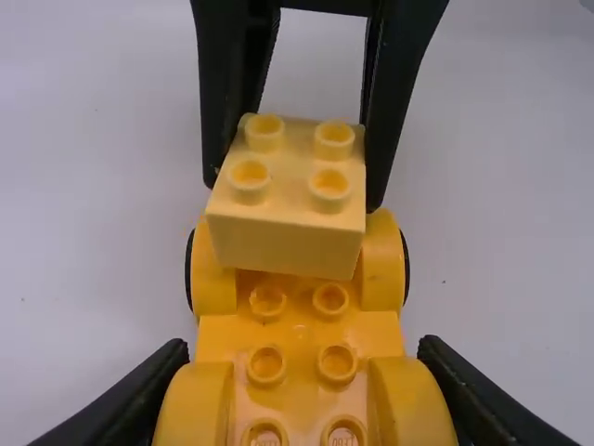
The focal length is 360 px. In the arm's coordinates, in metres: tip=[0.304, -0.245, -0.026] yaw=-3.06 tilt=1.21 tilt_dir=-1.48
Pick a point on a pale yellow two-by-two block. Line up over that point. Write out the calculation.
Pale yellow two-by-two block: at (287, 192)
Where the gripper would land: (306, 358)
Error right in the image ≈ -0.003 m
Error up in the image ≈ 0.019 m
Image right, in the arm's axes = (cos(yaw), sin(yaw)) = (cos(-3.06), sin(-3.06)) = (-0.997, -0.082)
Image up, in the arm's axes = (-sin(yaw), cos(yaw)) = (0.082, -0.997)
Move = error right · image right + error up · image up = -0.003 · (-0.997, -0.082) + 0.019 · (0.082, -0.997) = (0.005, -0.019) m
Goal = tip + move = (0.304, -0.245) + (0.005, -0.019) = (0.309, -0.264) m
Distance to move = √(0.005² + (-0.019)²) = 0.01965 m
Lined up already (within 0.02 m)? 0.01965 < 0.02, so yes
